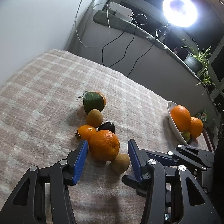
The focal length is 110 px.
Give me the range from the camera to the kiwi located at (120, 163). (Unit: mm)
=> 122 millimetres
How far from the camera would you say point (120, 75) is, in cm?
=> 32.3 centimetres
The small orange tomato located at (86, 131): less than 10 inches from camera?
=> yes
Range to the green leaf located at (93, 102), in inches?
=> 6.0 inches
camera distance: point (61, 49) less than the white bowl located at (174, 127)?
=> no
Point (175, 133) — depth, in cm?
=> 24.5 centimetres
